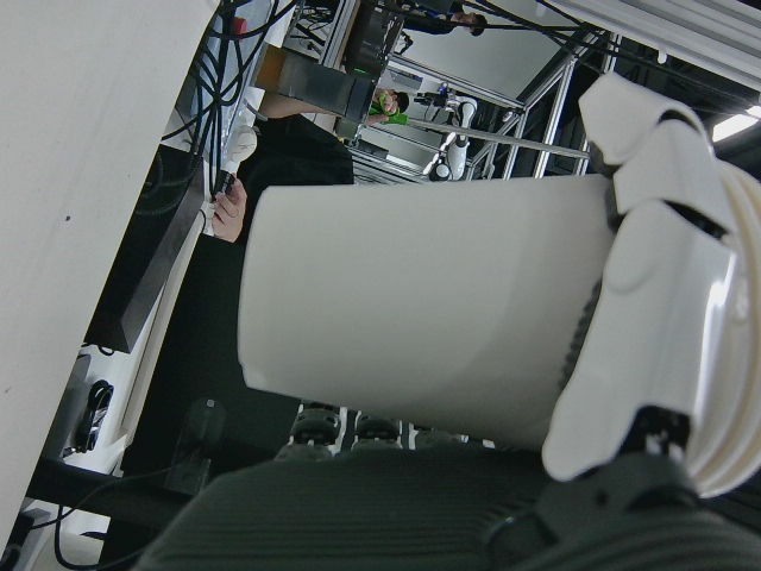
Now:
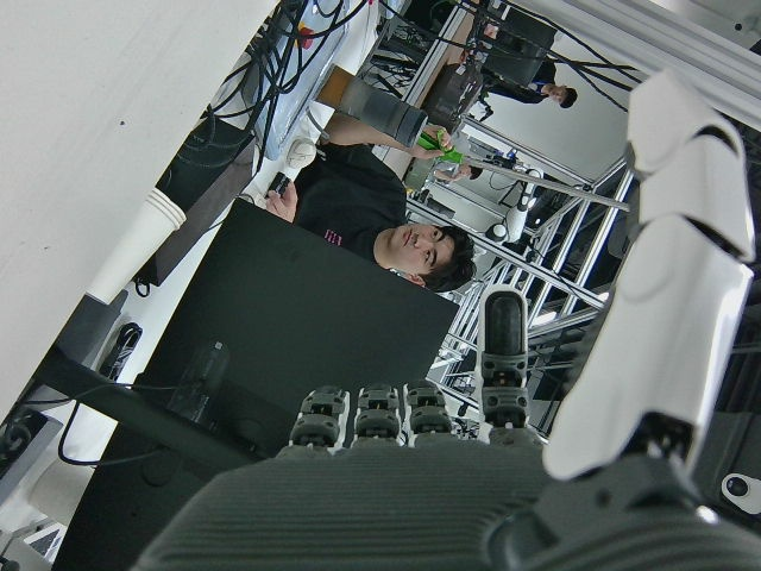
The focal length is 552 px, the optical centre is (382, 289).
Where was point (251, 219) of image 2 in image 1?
[215, 259]
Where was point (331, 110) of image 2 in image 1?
[264, 90]
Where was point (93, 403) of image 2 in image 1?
[87, 507]
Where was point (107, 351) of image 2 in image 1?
[79, 420]
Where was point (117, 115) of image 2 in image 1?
[60, 213]
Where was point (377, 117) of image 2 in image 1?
[322, 96]
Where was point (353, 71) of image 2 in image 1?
[281, 41]
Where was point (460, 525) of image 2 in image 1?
on the gripper
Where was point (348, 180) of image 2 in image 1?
[290, 155]
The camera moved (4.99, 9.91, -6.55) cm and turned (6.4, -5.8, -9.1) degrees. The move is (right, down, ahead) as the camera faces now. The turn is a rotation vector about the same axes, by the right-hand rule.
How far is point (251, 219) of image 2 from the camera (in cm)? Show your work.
Same point in image 1: (215, 259)
Lens distortion: small
With the camera's turn undone = (215, 259) rotated by (-6.4, 5.8, 9.1) degrees = (276, 299)
Shift in y = 299 − 219 = 80 px
Pixels from centre = 299 − 289 = 10 px
Depth = (focal length × move down − pixels from centre × move ahead) ÷ shift = (552 × 9.91 − 10 × (-6.55)) ÷ 80 = (5470.32 − (-65.5)) ÷ 80 = 5535.82 ÷ 80 = 69.2 cm
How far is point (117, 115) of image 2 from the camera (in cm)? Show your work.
Same point in image 1: (60, 213)
Lens distortion: small
With the camera's turn undone = (60, 213) rotated by (-6.4, 5.8, 9.1) degrees = (144, 235)
Shift in y = 235 − 115 = 120 px
Pixels from centre = 235 − 289 = -54 px
Depth = (focal length × move down − pixels from centre × move ahead) ÷ shift = (552 × 9.91 − (-54) × (-6.55)) ÷ 120 = (5470.32 − 353.7) ÷ 120 = 5116.62 ÷ 120 = 42.6 cm
